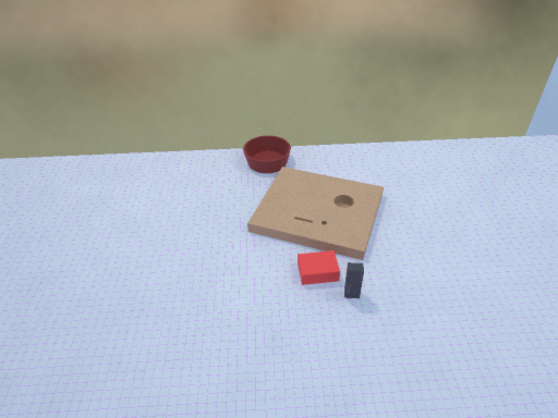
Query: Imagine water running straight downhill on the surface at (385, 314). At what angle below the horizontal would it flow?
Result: approx. 0 degrees
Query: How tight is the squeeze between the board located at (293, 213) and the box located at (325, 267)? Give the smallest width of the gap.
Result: approx. 1.3 cm
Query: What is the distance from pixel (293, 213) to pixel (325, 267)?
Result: approx. 11.5 cm
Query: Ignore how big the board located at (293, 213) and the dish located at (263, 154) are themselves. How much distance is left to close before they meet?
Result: approx. 0.8 cm
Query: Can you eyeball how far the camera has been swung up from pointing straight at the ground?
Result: approx. 49 degrees
